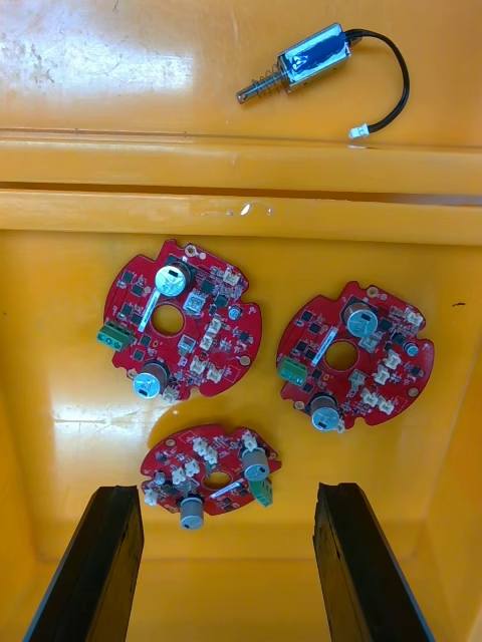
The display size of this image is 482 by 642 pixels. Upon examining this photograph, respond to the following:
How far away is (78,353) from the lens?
0.791 ft

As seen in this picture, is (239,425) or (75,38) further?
(239,425)

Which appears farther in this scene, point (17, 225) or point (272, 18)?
point (272, 18)

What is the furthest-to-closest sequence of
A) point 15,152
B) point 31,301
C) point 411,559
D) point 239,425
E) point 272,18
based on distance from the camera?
point 411,559 → point 239,425 → point 31,301 → point 272,18 → point 15,152

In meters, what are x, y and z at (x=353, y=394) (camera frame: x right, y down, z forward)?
(0.075, 0.051, 0.242)

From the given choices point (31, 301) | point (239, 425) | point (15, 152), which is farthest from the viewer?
point (239, 425)

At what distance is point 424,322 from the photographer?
0.731 ft

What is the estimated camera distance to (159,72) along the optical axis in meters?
0.187

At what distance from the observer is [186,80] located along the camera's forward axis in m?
0.189

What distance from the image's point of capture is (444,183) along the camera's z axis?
0.146 meters

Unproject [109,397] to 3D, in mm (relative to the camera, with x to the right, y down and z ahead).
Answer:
(-78, 56, 253)

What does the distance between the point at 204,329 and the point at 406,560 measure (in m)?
0.257

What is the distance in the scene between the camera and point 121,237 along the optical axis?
0.706ft

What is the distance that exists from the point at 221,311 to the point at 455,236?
11.9cm

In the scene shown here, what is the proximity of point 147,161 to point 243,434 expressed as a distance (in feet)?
0.575

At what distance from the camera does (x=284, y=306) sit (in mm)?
232

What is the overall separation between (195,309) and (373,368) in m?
0.112

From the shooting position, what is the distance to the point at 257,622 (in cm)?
28.0

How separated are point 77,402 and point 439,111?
0.870ft

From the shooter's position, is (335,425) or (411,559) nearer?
(335,425)

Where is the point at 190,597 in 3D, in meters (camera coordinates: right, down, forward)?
(-0.031, 0.215, 0.292)

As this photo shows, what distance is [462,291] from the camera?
232 mm
